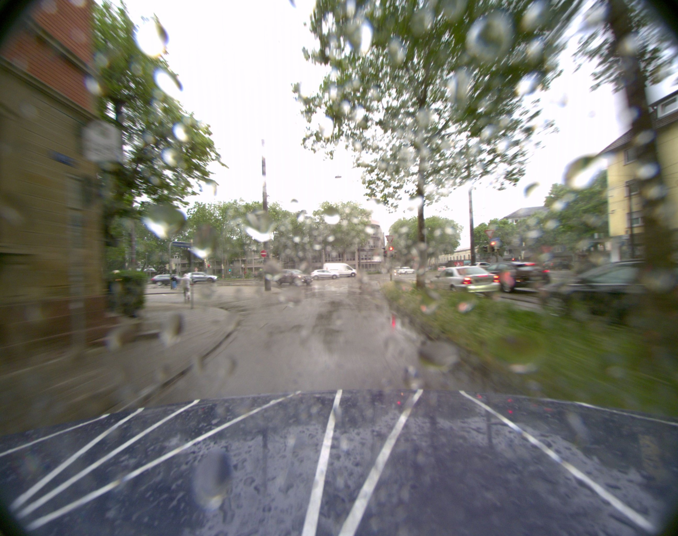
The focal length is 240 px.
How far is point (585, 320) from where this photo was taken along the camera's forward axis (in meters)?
4.27

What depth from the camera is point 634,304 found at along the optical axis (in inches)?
102

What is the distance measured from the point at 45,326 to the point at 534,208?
92.4 metres

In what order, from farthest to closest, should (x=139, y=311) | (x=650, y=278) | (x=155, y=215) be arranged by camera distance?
(x=155, y=215) > (x=139, y=311) > (x=650, y=278)

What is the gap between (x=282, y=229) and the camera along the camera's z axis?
59.1 m

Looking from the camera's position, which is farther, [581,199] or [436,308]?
[581,199]

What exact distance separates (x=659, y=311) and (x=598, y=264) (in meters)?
8.85

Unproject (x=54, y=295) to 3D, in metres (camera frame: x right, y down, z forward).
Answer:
(-4.94, 0.42, 4.11)

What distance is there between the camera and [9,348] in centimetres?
350

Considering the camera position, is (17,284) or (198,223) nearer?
(17,284)

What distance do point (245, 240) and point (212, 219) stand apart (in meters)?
9.58

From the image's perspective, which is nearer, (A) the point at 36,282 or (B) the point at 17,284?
(B) the point at 17,284

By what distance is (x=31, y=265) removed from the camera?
383 cm

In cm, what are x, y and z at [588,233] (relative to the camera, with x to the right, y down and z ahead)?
(3092, -457, 2972)

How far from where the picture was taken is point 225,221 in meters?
54.2

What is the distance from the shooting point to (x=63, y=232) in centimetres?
430

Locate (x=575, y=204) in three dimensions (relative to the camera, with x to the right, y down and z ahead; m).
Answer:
(29.70, -8.27, 30.02)

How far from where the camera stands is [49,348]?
395 cm

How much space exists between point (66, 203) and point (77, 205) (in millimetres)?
226

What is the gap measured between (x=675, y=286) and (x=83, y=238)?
8.66m

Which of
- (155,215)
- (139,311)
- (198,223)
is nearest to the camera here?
(139,311)

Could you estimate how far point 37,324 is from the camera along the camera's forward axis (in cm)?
385

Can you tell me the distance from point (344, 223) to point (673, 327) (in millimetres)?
57824
